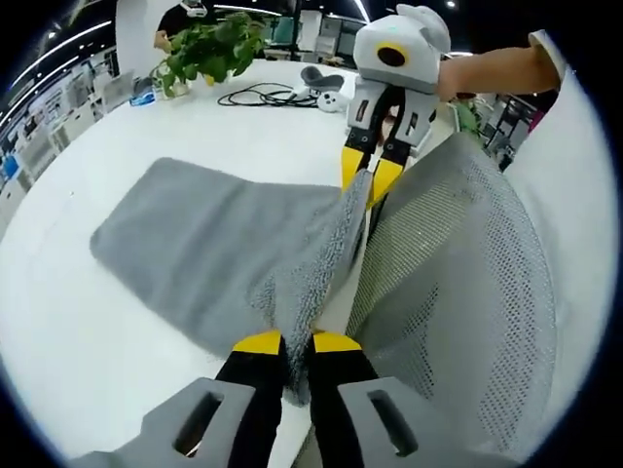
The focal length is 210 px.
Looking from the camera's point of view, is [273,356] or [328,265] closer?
[273,356]

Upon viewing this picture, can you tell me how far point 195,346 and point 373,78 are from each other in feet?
1.06

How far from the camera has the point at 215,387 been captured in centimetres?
5.3

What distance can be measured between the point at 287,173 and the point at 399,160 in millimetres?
187

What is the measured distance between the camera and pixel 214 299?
18.5 cm

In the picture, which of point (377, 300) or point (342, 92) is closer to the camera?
point (377, 300)

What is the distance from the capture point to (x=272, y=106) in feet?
1.56

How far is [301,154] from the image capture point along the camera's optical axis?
0.35 m

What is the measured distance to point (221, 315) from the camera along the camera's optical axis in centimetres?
17.8

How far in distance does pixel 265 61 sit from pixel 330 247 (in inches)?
65.18

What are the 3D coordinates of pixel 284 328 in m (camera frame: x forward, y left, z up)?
(0.110, 0.012, -0.051)

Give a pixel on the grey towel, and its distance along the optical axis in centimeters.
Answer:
(224, 245), 22.0 centimeters

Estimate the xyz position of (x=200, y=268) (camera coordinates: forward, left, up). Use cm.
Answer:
(20.0, 11.3, -3.3)

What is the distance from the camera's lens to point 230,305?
0.18 m

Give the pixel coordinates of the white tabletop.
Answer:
[89, 331]

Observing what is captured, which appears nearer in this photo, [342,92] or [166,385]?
[166,385]

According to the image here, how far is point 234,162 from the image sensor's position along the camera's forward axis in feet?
1.02

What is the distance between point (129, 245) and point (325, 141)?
15.24 inches

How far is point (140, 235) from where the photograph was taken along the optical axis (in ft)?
0.69
